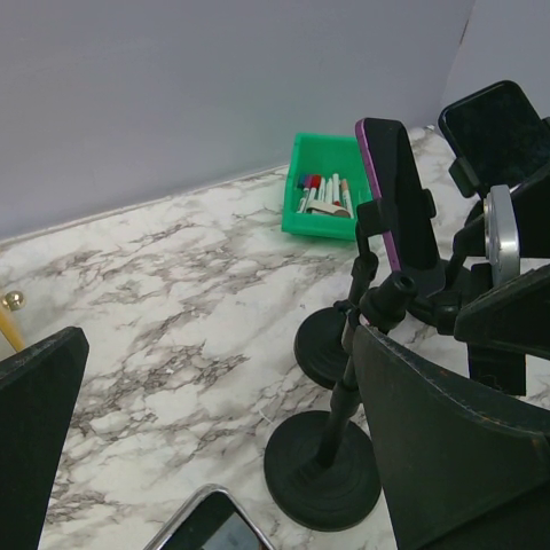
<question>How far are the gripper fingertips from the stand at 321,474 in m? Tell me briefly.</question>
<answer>Close to 0.320 meters.</answer>
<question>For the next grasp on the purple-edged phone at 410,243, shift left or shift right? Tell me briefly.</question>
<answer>Going by the photo, right.</answer>
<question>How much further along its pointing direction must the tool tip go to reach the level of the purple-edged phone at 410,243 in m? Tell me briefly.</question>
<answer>0.166 meters or so.</answer>
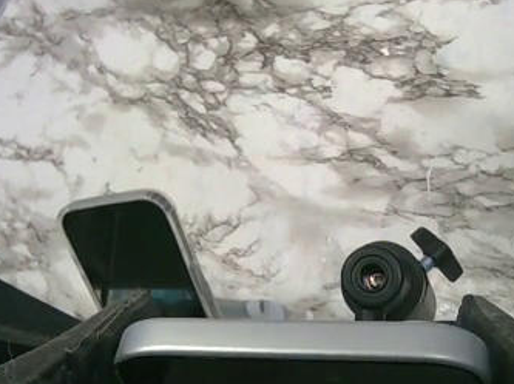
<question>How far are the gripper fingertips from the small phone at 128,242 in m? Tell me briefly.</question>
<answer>Close to 0.222 meters.</answer>
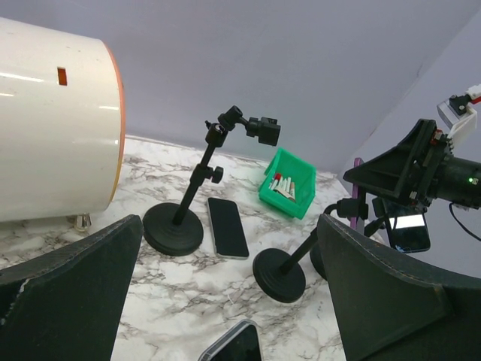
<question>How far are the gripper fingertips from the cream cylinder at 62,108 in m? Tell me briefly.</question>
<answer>Close to 0.253 meters.</answer>
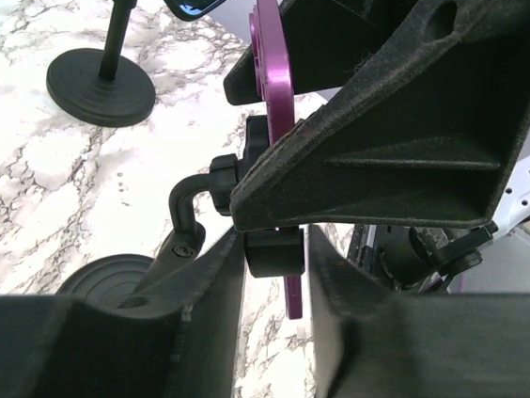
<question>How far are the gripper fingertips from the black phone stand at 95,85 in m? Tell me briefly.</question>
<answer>Close to 0.354 meters.</answer>
